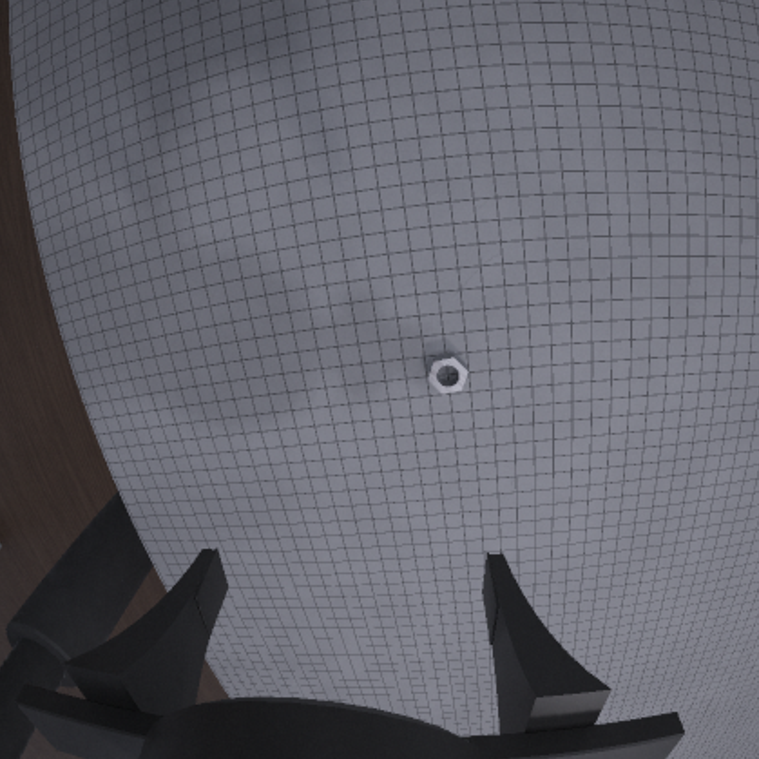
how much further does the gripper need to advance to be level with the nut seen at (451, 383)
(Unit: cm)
Around 11.7 cm forward.
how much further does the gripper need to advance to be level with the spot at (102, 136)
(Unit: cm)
Around 13.3 cm forward.
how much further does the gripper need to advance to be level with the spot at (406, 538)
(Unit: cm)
Around 12.2 cm forward.
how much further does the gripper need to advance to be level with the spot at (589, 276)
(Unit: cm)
Around 11.8 cm forward.
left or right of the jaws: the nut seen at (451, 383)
The nut seen at (451, 383)? right.
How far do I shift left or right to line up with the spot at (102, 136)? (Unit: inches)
5.2 in left.
